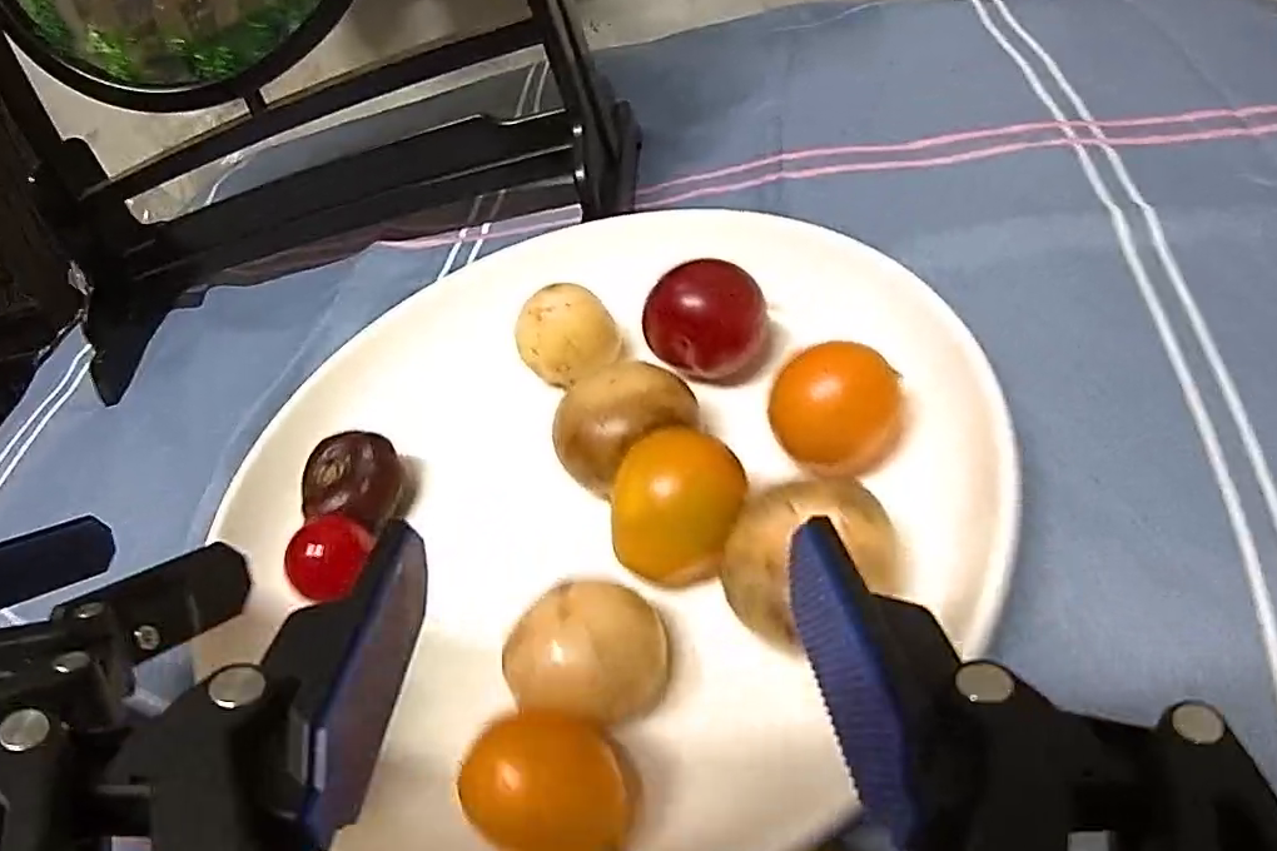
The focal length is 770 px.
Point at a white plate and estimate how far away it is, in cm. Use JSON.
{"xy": [736, 757], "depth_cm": 16.4}
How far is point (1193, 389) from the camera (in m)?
0.185
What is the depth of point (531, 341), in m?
0.270
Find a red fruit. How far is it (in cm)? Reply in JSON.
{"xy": [701, 317], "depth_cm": 24.4}
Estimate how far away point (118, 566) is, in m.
0.284
